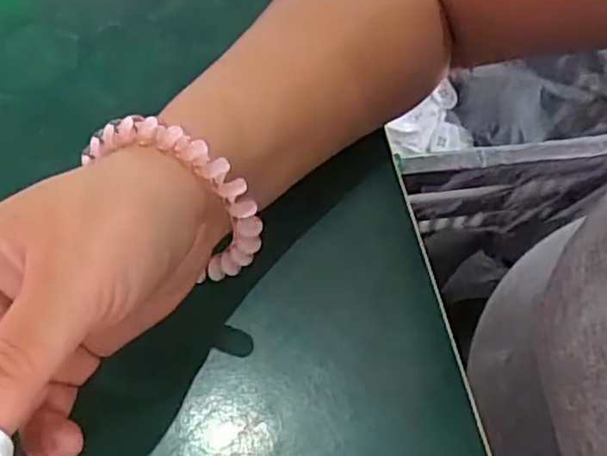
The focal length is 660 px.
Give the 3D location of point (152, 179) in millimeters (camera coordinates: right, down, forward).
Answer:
(-48, -15, 202)

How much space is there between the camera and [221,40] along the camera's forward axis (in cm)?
37.8

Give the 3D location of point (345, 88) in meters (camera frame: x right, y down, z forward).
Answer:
(0.016, -0.058, 0.279)

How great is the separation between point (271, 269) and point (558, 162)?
0.35 meters

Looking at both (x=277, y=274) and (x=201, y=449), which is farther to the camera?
(x=277, y=274)

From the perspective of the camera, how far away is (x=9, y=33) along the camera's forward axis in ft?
1.17

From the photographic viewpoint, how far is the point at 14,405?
0.16m

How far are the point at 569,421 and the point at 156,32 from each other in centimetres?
28.2

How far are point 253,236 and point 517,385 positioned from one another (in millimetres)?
167

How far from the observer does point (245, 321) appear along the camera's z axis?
284mm

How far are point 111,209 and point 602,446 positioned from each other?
17.3 centimetres

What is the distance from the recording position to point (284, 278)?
0.30 m

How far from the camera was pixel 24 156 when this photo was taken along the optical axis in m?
0.32

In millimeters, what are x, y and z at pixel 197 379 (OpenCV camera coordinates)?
(-45, 62, 269)

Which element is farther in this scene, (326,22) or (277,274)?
(277,274)

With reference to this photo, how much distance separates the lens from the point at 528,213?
2.032 ft

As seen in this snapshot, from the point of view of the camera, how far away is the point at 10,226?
0.597 feet

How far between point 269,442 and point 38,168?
0.18 m

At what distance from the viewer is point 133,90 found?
344 millimetres

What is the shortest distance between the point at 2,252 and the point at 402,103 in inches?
8.16
